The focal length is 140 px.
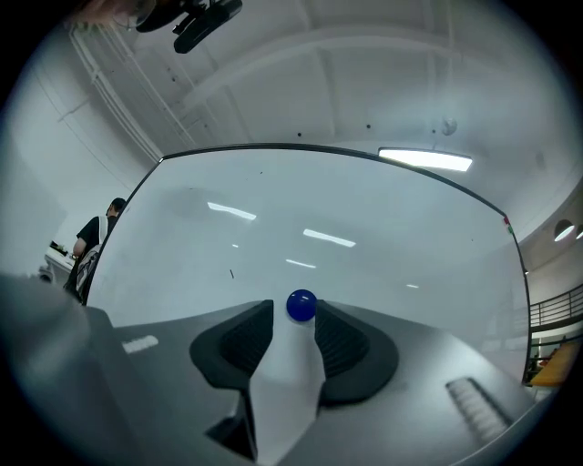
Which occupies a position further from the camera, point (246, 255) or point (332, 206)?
point (332, 206)

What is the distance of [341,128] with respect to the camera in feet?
5.53

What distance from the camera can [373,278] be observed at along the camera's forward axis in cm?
13.2

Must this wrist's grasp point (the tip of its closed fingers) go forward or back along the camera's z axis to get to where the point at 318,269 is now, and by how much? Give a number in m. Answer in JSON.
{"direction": "forward", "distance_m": 0.034}

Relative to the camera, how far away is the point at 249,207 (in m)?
0.18

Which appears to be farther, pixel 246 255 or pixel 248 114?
pixel 248 114

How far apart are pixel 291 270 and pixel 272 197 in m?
0.11

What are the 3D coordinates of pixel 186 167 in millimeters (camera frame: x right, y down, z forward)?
(-244, -148, 258)

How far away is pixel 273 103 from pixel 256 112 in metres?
0.32

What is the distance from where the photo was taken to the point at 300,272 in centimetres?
14.0

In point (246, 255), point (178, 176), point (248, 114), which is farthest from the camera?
point (248, 114)

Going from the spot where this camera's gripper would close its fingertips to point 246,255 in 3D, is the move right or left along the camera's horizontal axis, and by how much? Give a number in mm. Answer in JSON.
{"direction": "left", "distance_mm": 45}

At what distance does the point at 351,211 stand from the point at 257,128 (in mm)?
2529

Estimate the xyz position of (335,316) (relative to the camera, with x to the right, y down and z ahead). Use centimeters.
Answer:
(2.9, 5.5, 7.9)

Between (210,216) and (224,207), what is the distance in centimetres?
2.4

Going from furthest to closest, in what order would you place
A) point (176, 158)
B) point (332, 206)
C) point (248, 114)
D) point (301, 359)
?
1. point (248, 114)
2. point (176, 158)
3. point (332, 206)
4. point (301, 359)

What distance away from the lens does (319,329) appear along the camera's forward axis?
95 millimetres

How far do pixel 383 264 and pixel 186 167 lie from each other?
41.6 cm

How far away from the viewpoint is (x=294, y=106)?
1.57m

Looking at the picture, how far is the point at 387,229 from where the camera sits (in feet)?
0.52

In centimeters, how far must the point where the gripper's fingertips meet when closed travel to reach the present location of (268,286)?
3.3

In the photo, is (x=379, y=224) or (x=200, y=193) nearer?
(x=379, y=224)

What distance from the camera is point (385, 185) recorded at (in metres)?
0.20

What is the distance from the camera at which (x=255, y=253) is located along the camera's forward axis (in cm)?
15.3

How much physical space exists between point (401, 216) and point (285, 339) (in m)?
0.21

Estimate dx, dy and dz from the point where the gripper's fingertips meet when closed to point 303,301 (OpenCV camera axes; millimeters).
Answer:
(18, 11, 12)

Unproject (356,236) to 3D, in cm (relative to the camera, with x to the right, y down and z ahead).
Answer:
(7.8, 0.5, 15.7)
